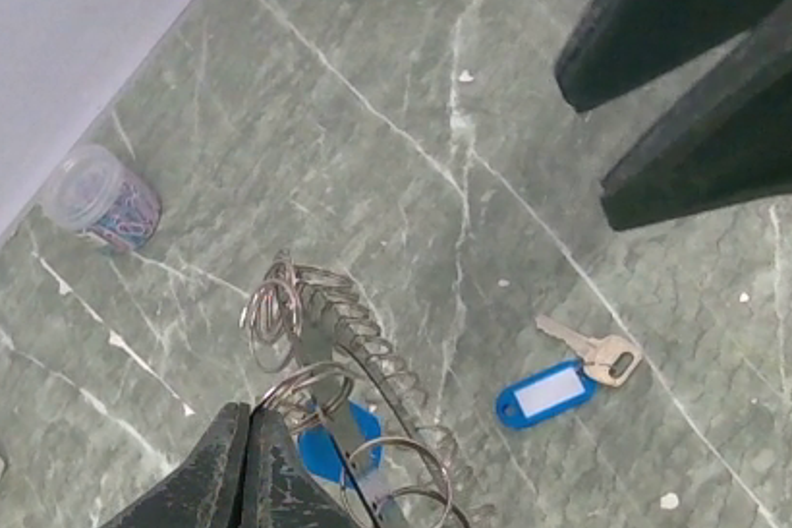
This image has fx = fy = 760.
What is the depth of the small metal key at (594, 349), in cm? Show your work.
Physical size ≈ 5.0 cm
Edges: (539, 316), (631, 372)
Size in pixels = √((631 − 539)² + (372 − 316)²) = 108 px
Distance = focal length × physical size ÷ size in pixels = 760 × 5.0 ÷ 108 = 35.2 cm
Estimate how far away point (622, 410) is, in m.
0.34
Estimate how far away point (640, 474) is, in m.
0.33
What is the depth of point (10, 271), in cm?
58.0
